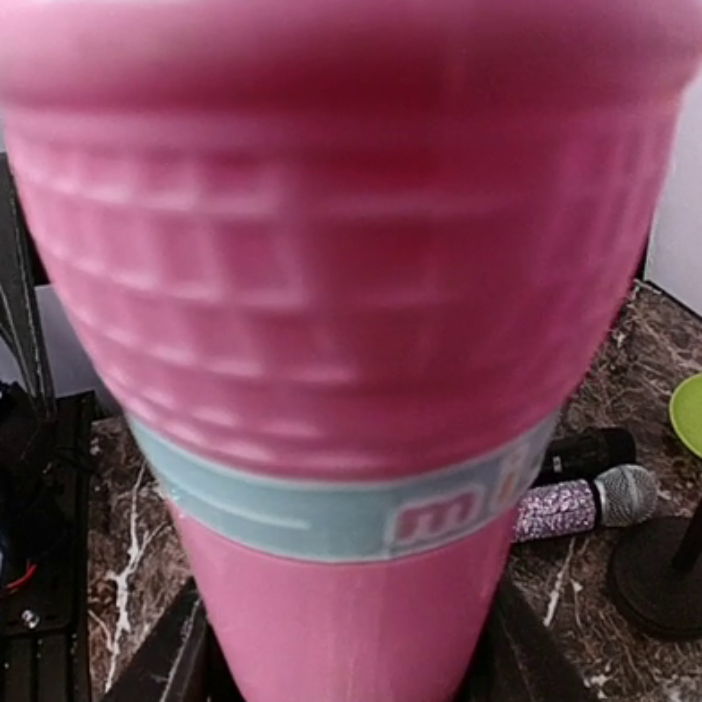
If you trim the photo inward from its right edge, which gets cut off first, the purple glitter microphone seen at (x=618, y=498) or the pink microphone seen at (x=339, y=117)? Format: JSON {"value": "the purple glitter microphone"}
Looking from the camera, should the label 'the pink microphone seen at (x=339, y=117) is on the right of the purple glitter microphone seen at (x=618, y=498)' be rejected? Format: JSON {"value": "yes"}
If the picture were flipped upside down, would the pink microphone seen at (x=339, y=117) be below the purple glitter microphone seen at (x=618, y=498)? Format: JSON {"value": "yes"}
Suppose a depth sensor's output is colored so far things are bright and near things are dark. Which of the pink microphone seen at (x=339, y=117) or the black microphone seen at (x=579, y=457) shows up darker? Format: JSON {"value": "the pink microphone"}
In a camera coordinate system whose z axis points into the scene, would the black microphone seen at (x=579, y=457) sit at a lower z than the pink microphone seen at (x=339, y=117)? Format: JSON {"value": "no"}
Treated as a south-up map, would the pink microphone seen at (x=339, y=117) lie to the south of the black microphone seen at (x=579, y=457)? Format: JSON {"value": "yes"}
